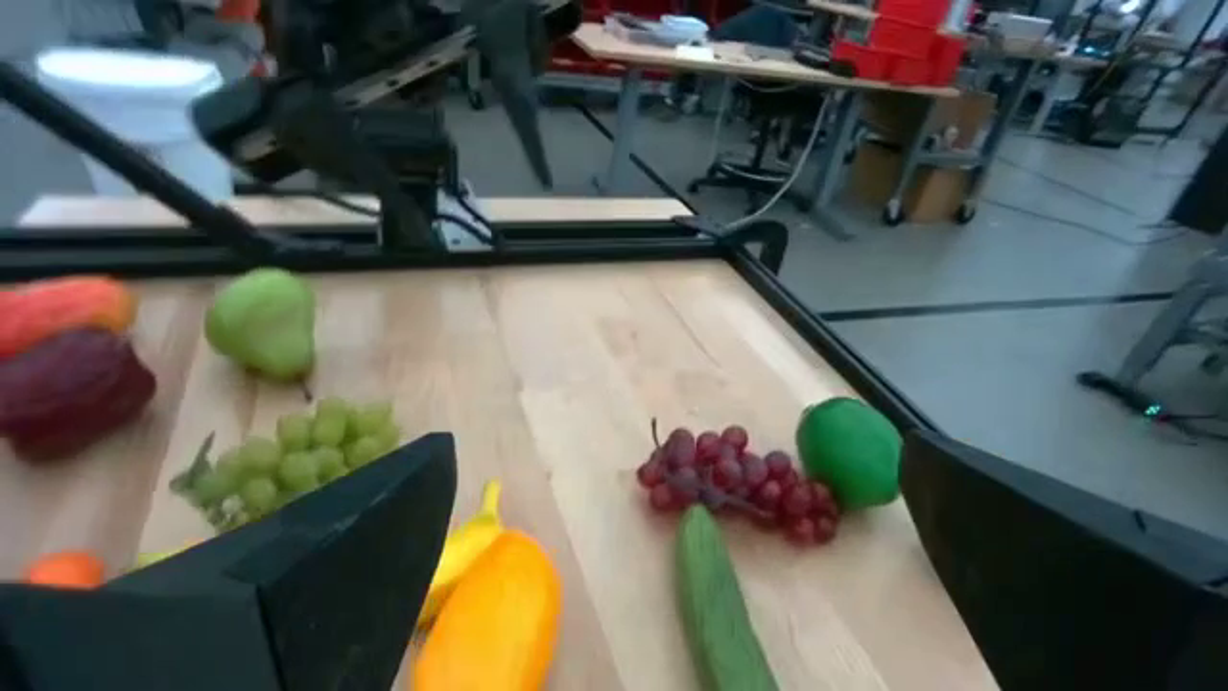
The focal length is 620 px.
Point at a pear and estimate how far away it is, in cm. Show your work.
Location: (261, 313)
Endpoints: (259, 269), (259, 373)
Span in pixels = 373 - 269 = 104 px
Physical span ~ 7.6 cm
Distance = focal length * physical span / span in pixels = 620 * 7.6 / 104 = 45.3 cm
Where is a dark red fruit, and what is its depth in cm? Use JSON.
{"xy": [735, 438], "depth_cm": 41.6}
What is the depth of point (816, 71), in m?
2.70
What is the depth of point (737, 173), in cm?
338.2
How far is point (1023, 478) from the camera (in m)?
0.08
